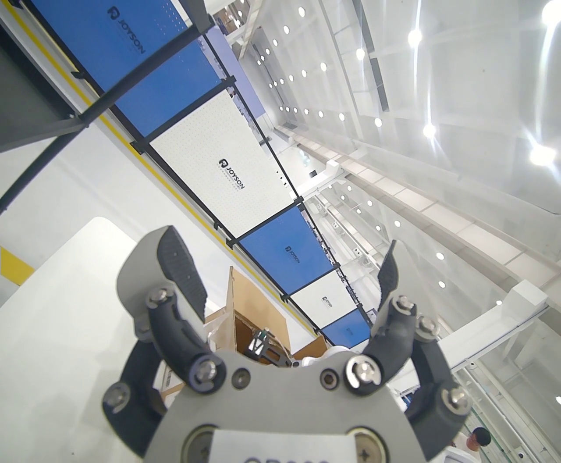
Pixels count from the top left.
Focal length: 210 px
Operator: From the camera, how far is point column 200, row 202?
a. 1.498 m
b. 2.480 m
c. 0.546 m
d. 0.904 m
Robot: b.
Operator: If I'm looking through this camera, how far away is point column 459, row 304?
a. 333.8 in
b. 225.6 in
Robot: a.
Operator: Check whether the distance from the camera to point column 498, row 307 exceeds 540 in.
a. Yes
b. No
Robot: b.
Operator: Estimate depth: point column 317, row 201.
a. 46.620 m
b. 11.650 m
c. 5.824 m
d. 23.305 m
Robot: b.
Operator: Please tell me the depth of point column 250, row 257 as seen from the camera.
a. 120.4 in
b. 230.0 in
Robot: a.
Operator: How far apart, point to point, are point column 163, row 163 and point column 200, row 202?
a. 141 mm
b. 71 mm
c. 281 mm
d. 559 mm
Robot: d.
